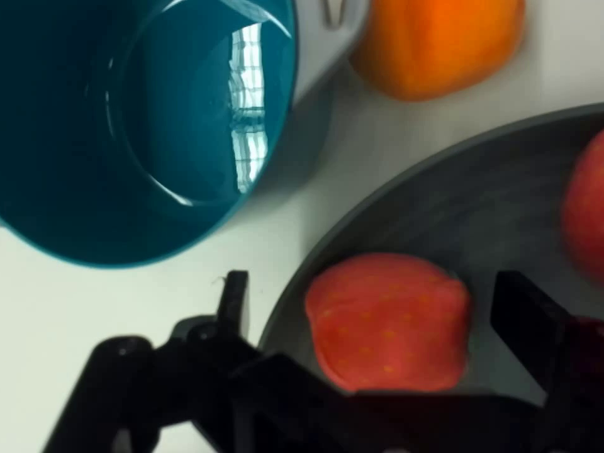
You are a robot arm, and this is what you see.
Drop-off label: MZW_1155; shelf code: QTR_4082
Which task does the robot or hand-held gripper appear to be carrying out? It appears to be picking up a red object from the dark round dish.
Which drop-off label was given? The drop-off label is MZW_1155.
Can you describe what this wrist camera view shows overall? A black gripper reaches over a dark grey round dish holding a soft-looking red object with pale spots, with part of another red object at the right edge. A glossy teal pot with a grey handle sits at the upper left, and an orange object lies near the top. Everything rests on a white surface.
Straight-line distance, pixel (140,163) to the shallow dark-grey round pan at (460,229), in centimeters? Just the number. 13.9
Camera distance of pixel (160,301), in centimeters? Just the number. 22.1
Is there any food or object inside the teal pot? No, it looks empty.
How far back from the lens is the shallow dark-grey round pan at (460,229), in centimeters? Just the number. 17.2
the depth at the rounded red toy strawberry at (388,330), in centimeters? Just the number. 13.8
